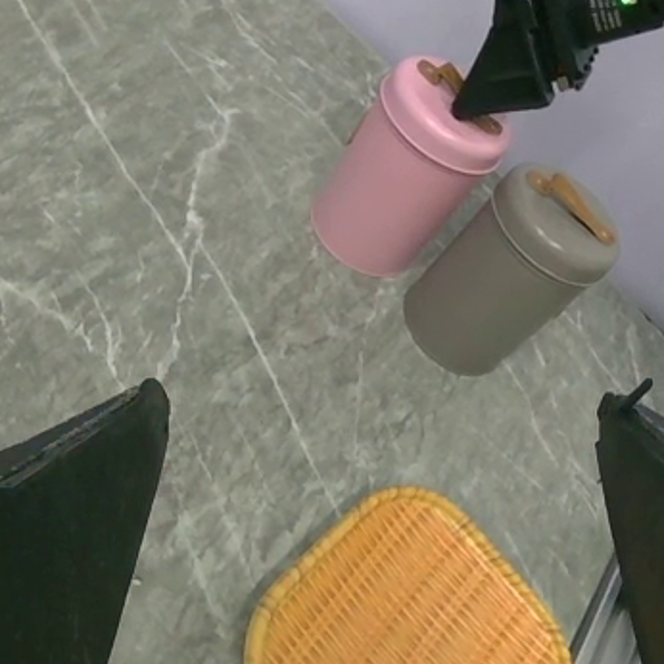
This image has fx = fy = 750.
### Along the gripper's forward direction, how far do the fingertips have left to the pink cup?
36.7 centimetres

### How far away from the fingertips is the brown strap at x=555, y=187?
43.9 centimetres

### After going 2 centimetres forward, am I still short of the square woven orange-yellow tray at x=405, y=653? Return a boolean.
True

